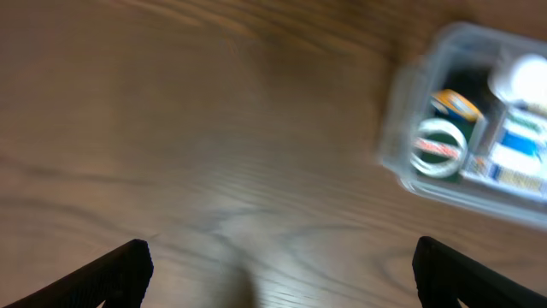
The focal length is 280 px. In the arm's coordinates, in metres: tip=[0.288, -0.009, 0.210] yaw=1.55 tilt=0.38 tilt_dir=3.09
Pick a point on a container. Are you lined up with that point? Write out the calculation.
Container: pixel (470, 45)
Where the gripper would land: (272, 170)
Gap right in the picture ≈ 0.152 m
Gap up in the picture ≈ 0.111 m
Picture right, in the arm's axes = (cos(yaw), sin(yaw)) = (cos(1.55), sin(1.55)) = (0.021, 1.000)
Picture up, in the arm's axes = (-sin(yaw), cos(yaw)) = (-1.000, 0.021)
Move = gap right × picture right + gap up × picture up = 0.152 × (0.021, 1.000) + 0.111 × (-1.000, 0.021) = (-0.108, 0.154) m
New position = tip + move = (0.288, -0.009) + (-0.108, 0.154) = (0.180, 0.145) m
Distance to move = √((-0.108)² + 0.154²) = 0.188 m
Lined up (within 0.02 m)? 0.188 ≥ 0.02, so no
